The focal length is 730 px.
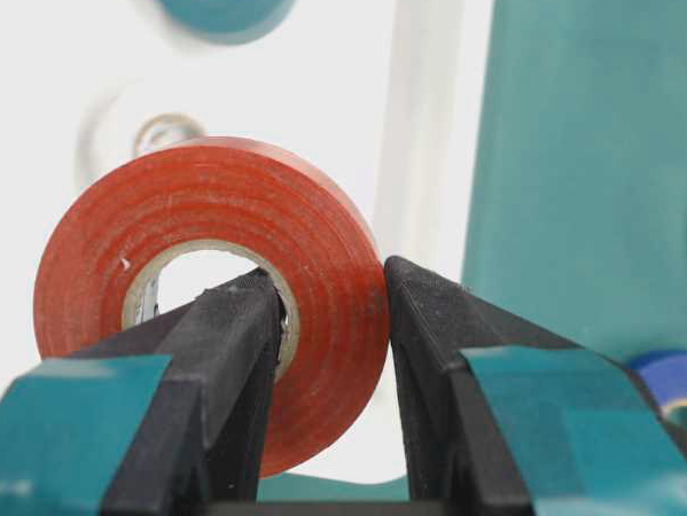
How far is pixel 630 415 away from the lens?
76 millimetres

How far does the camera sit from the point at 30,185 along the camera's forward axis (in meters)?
0.347

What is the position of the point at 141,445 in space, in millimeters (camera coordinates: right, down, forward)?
(-20, 19, 73)

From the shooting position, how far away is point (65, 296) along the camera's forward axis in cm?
14.1

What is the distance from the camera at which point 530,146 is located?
34.0 centimetres

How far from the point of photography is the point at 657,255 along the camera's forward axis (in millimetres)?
339

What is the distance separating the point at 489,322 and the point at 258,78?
26.2 cm

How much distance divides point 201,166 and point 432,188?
0.628 ft

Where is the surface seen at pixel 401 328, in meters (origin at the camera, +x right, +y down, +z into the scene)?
(0.010, 0.012, 0.128)

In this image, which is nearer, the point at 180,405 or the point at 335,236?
the point at 180,405

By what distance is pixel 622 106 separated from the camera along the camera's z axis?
1.108ft

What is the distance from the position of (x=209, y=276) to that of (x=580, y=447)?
0.960 feet

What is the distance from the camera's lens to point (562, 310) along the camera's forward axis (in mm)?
342

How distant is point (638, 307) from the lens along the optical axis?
340mm

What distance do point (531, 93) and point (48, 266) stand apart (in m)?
0.258

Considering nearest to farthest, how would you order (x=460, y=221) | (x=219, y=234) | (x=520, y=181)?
1. (x=219, y=234)
2. (x=460, y=221)
3. (x=520, y=181)

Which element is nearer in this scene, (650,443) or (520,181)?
(650,443)

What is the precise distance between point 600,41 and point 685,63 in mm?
40

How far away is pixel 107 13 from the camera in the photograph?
34.7cm

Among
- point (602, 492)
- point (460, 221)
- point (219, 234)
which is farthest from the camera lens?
point (460, 221)

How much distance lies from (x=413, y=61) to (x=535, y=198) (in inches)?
3.36

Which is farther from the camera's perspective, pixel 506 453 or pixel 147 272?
pixel 147 272

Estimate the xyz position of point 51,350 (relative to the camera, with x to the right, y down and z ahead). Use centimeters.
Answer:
(-5.9, 1.9, 14.5)
